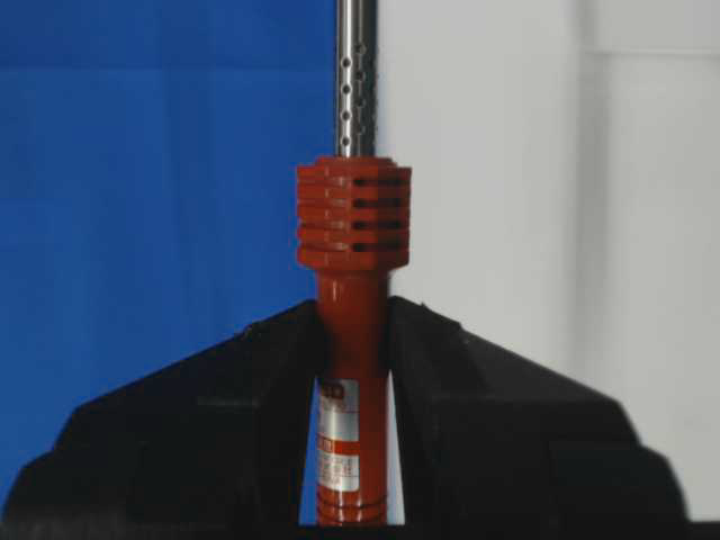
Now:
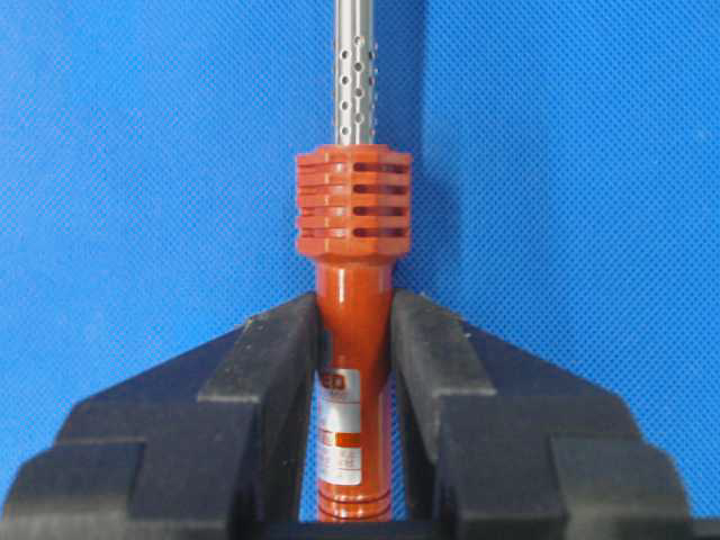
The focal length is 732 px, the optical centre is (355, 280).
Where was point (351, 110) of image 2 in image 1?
moved
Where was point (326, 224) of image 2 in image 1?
moved
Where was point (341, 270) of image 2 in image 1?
moved
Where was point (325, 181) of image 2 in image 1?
moved
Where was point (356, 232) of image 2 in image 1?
moved
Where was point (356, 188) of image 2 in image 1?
moved
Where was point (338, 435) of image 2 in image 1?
moved
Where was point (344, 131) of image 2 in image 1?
moved
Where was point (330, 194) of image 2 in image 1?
moved
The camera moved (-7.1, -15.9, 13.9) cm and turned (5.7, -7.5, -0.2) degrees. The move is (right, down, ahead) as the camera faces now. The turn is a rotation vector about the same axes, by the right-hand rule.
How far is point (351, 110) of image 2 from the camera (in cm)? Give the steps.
Same point in image 1: it moved, so can't triangulate
Estimated depth ≈ 15.3 cm
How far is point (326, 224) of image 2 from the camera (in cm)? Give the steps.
Same point in image 1: it moved, so can't triangulate
Estimated depth ≈ 14.8 cm
